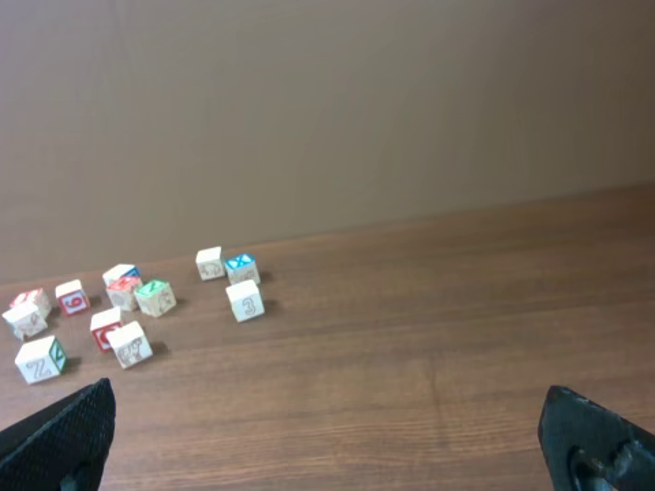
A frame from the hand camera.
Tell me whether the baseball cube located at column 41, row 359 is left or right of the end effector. Left
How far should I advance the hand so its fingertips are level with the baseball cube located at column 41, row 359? 265 mm
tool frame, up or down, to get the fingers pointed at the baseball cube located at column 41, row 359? Down
